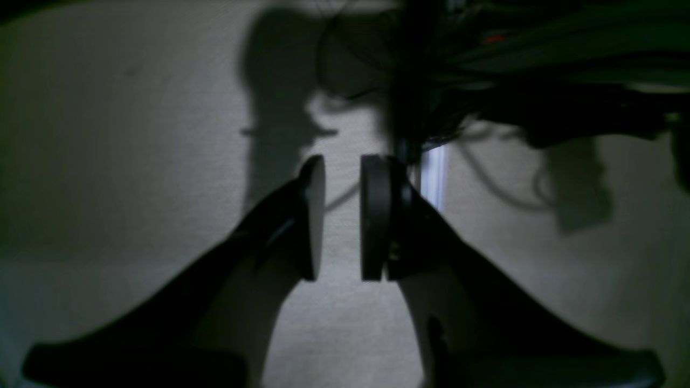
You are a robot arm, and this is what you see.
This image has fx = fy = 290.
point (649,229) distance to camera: 0.236 m
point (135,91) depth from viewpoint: 0.212 m
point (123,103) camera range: 0.214 m
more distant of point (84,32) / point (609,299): point (609,299)
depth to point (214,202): 0.236 m
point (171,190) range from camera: 0.234 m
